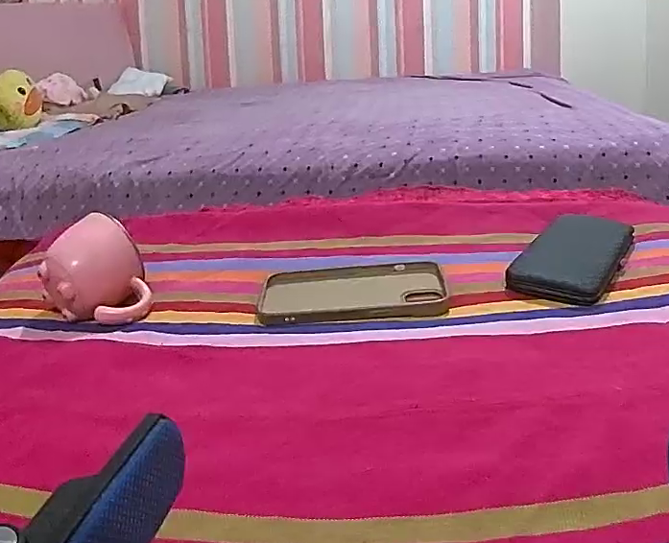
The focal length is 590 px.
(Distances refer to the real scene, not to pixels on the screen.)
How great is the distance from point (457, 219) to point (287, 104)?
5.007 ft

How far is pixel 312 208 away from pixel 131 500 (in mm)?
537

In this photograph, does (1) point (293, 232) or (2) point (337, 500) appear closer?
(2) point (337, 500)

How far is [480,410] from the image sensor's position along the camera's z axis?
0.322 meters

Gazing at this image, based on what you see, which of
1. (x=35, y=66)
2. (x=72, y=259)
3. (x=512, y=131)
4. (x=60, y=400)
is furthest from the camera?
(x=35, y=66)

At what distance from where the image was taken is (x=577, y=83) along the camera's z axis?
7.586 feet

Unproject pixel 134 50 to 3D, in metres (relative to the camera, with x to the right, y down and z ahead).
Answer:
(-1.168, -1.230, 3.086)

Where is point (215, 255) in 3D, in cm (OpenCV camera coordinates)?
(-11.4, -1.5, 56.2)

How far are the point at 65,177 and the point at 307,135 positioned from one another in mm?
581

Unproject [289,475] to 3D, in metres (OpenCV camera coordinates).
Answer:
(-0.025, 0.103, 0.288)

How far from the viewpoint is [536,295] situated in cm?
44.2

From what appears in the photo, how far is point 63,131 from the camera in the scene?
6.060ft

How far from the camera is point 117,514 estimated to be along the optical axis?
8.4 centimetres

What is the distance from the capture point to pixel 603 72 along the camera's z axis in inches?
89.76

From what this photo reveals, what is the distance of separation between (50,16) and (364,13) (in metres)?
1.588

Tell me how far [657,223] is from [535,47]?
8.571ft

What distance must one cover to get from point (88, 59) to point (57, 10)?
315 millimetres

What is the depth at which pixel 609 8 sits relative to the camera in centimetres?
217.0

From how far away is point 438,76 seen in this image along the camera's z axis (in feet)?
9.185

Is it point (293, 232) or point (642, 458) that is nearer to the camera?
point (642, 458)

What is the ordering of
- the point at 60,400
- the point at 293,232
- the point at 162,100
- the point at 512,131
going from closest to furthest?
the point at 60,400
the point at 293,232
the point at 512,131
the point at 162,100

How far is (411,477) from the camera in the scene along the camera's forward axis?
27.8 cm

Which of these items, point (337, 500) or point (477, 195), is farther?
point (477, 195)
